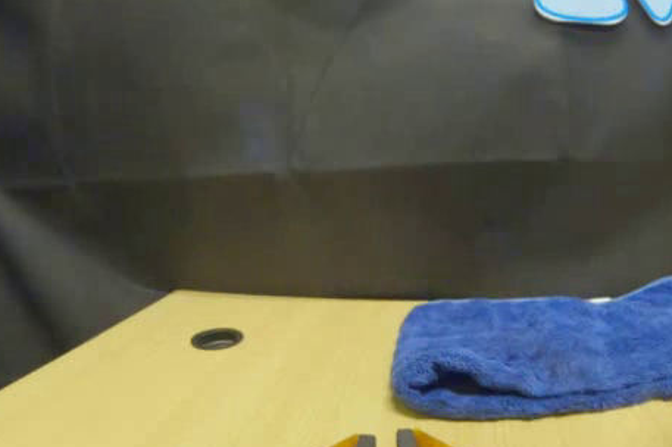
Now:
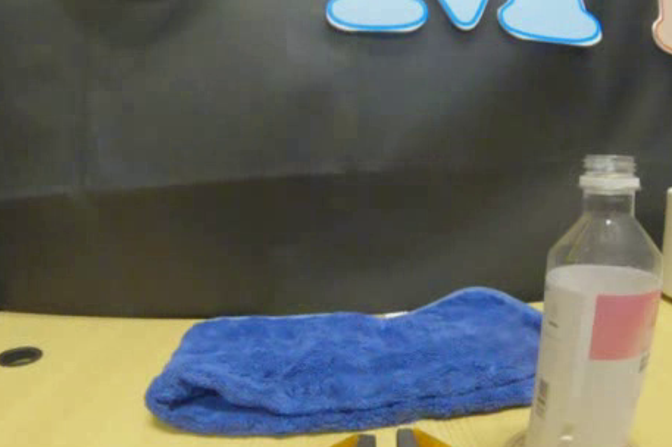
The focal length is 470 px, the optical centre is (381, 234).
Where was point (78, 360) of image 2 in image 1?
[289, 342]
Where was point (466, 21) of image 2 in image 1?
[662, 16]
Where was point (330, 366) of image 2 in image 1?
[573, 349]
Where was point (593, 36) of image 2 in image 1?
out of view
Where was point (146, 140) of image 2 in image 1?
[358, 121]
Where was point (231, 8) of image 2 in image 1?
out of view
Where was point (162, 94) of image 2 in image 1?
[373, 76]
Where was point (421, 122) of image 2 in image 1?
[627, 114]
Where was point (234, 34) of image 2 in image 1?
[444, 19]
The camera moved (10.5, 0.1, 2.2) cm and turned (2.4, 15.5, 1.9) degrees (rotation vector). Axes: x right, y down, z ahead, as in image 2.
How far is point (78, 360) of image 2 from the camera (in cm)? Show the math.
In image 1: (289, 342)
Lens distortion: too large to triangulate
Depth ≈ 41.5 cm
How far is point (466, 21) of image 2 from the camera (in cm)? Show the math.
In image 1: (662, 16)
Lens distortion: too large to triangulate
Depth ≈ 55.4 cm
